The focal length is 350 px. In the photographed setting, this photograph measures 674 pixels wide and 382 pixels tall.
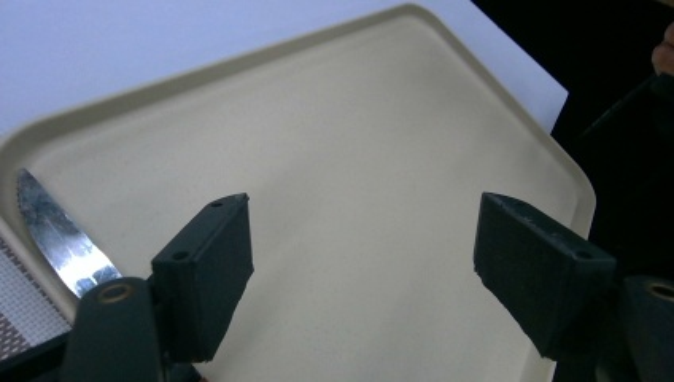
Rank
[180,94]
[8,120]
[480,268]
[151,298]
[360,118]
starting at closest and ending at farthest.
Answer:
[151,298] → [480,268] → [8,120] → [180,94] → [360,118]

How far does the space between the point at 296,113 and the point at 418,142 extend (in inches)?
3.98

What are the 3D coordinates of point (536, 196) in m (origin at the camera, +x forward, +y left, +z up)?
(0.308, -0.179, -0.005)

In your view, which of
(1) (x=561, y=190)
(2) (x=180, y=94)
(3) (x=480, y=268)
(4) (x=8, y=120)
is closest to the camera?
(3) (x=480, y=268)

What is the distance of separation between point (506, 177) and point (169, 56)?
0.905 feet

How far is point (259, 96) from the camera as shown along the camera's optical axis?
0.222 m

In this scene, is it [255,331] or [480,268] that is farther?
[255,331]

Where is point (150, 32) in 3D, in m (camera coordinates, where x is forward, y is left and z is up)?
(0.212, 0.116, 0.098)

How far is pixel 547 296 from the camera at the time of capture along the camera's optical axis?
0.074 m

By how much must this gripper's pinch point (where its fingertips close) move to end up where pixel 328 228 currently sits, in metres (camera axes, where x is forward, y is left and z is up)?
(0.086, 0.015, -0.014)

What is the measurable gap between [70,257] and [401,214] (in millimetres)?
176

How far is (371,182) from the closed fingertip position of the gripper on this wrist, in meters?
0.119

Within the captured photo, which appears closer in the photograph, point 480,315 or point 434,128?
point 480,315

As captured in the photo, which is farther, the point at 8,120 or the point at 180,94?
the point at 180,94

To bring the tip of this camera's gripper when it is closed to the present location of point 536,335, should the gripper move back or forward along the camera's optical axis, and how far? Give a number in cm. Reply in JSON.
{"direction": "back", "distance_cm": 3.7}

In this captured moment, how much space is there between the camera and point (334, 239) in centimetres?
19.8

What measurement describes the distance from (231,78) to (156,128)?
0.060 metres

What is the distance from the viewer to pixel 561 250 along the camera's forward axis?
0.071 metres

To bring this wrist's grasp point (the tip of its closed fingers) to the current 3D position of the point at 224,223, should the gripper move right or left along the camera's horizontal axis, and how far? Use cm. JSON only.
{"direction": "left", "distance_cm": 3.6}

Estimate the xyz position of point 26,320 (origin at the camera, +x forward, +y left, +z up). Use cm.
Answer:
(12.5, 11.4, -4.7)

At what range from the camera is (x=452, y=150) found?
0.285 meters

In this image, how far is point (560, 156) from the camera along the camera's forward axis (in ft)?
1.144

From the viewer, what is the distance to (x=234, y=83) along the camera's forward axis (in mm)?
218

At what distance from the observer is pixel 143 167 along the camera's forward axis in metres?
0.169

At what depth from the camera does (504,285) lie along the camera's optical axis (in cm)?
8.9

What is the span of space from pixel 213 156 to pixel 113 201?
0.173 ft

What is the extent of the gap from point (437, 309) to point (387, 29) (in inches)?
10.17
